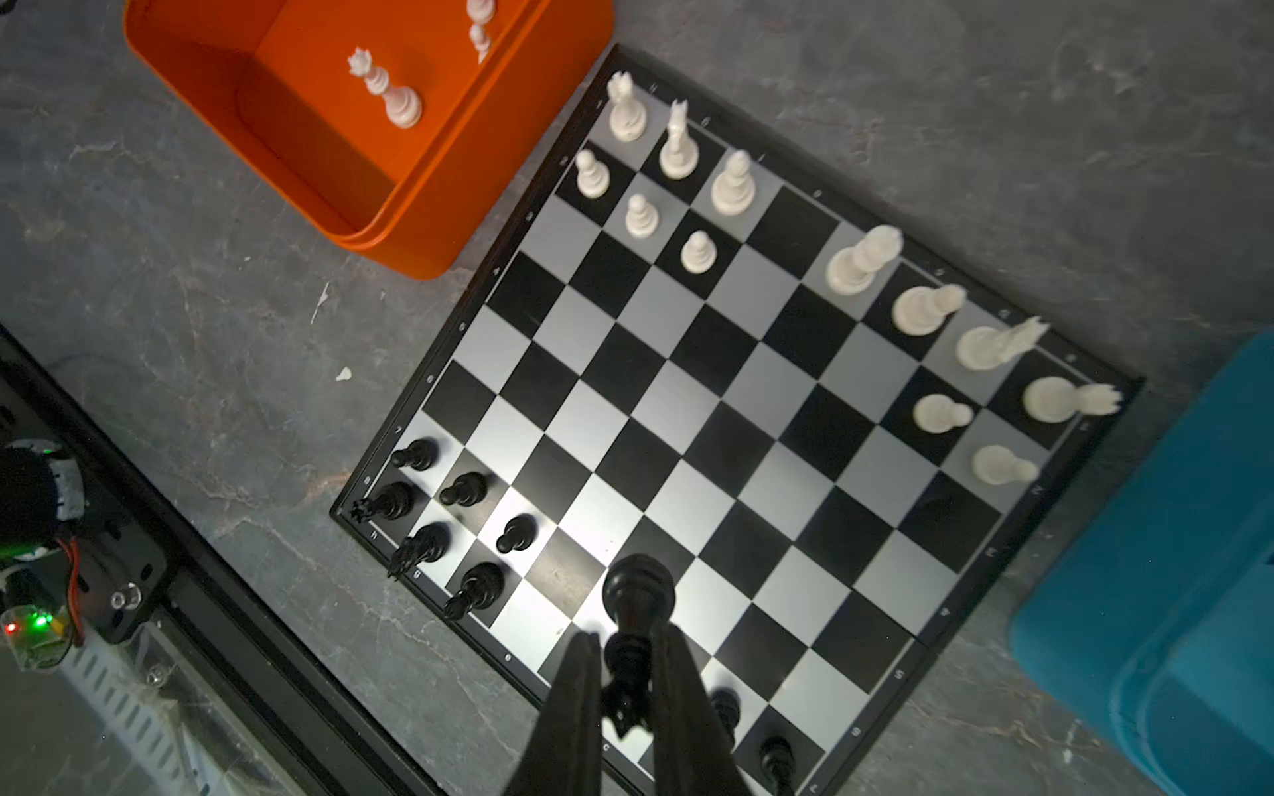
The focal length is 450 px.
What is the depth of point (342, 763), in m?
0.258
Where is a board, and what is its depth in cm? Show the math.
Pixel: (689, 413)
Endpoints: (467, 291), (958, 624)
Size in pixels = sqrt((958 - 467)^2 + (624 - 291)^2) = 593 px
True size ≈ 27.5 cm
Depth = focal length * true size / size in pixels = 450 * 27.5 / 593 = 20.9 cm
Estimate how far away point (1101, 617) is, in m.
0.171
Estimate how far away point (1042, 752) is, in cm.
20.3
